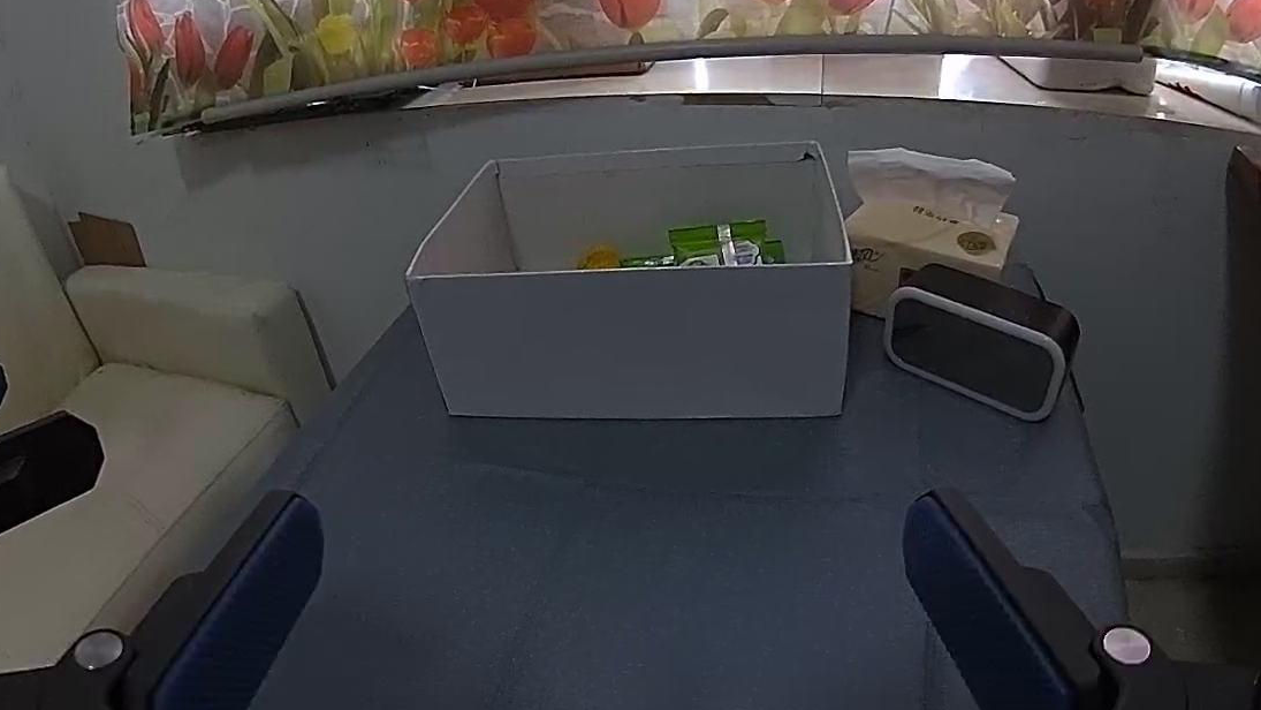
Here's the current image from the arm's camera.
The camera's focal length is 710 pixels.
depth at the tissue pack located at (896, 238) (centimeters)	50.2
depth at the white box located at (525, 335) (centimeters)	45.6
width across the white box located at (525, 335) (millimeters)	276
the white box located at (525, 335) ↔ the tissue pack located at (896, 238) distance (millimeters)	283
